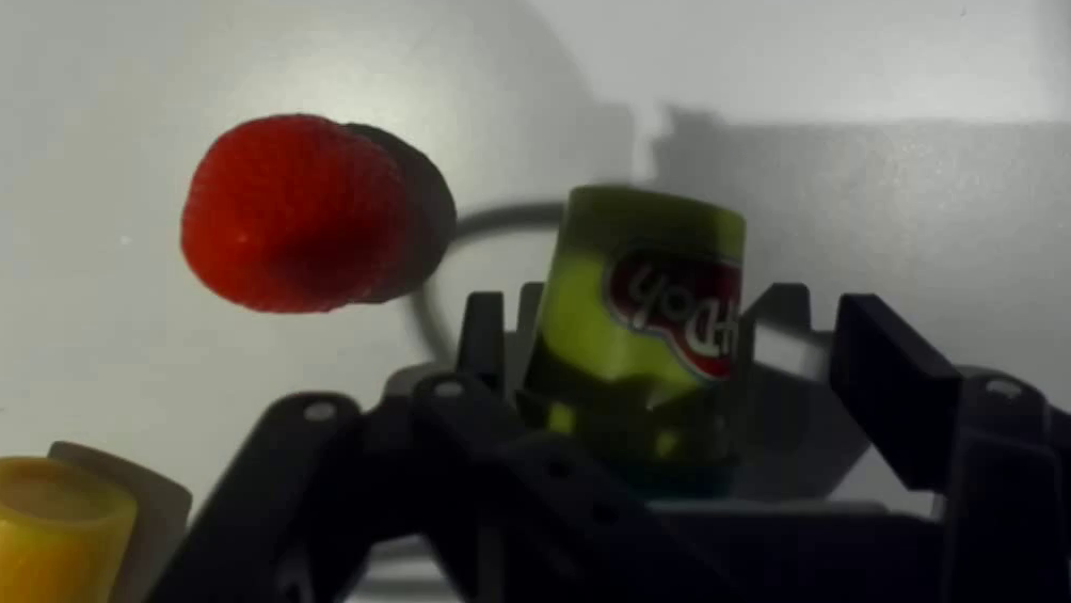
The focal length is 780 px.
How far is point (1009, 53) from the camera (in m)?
0.18
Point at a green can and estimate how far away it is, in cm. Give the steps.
Pixel: (636, 339)
Edges: (617, 465), (671, 195)
Size in the image = √((671 − 617)² + (465 − 195)²) = 275 px
Real size ≈ 5.1 cm
Distance = focal length × real size / size in the image = 780 × 5.1 / 275 = 14.5 cm
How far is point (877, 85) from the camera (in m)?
0.18
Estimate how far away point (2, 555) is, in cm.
16.3
